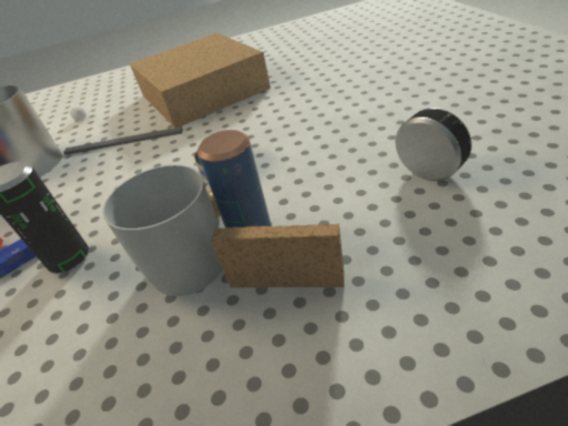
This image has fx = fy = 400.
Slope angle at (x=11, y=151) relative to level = 90 degrees
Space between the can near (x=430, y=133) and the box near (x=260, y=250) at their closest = 7.0 inches
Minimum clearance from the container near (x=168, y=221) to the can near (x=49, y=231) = 3.6 inches
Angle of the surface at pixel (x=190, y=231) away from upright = 1 degree
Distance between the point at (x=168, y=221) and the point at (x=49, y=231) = 7.2 inches
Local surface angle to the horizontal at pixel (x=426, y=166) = 90 degrees
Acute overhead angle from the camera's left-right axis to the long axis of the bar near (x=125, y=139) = 3 degrees
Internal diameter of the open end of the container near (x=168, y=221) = 3.8 inches
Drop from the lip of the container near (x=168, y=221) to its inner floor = 3.9 inches
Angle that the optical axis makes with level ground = 40 degrees
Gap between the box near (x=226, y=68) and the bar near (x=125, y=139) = 0.3 inches
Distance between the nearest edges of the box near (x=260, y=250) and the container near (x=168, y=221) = 0.4 inches
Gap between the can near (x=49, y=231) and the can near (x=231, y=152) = 7.2 inches
